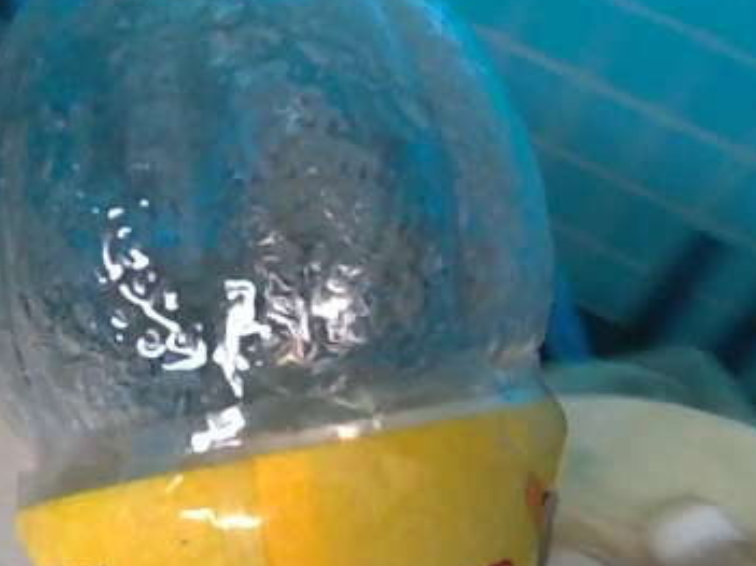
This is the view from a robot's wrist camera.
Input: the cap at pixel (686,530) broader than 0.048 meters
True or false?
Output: false
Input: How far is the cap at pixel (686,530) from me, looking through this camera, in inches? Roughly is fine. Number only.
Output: 12
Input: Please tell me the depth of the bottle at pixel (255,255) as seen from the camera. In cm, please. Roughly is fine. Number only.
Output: 6
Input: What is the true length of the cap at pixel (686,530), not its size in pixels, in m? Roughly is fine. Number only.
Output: 0.03
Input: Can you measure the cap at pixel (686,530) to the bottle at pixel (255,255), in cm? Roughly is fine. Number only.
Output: 29
